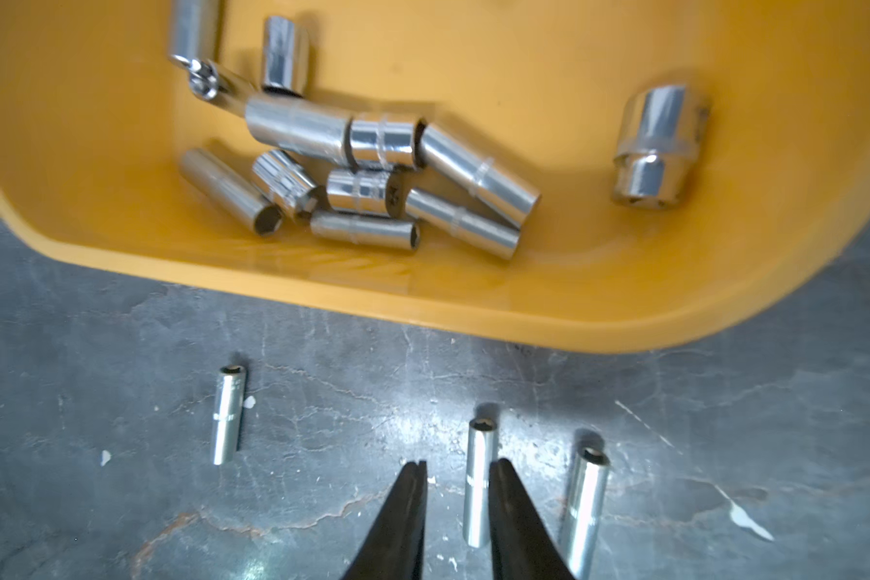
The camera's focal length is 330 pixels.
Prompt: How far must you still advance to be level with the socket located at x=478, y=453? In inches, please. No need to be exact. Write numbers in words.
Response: One inch

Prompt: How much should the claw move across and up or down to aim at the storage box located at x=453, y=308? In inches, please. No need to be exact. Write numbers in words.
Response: Zero inches left, then two inches up

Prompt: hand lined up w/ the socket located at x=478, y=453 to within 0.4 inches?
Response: No

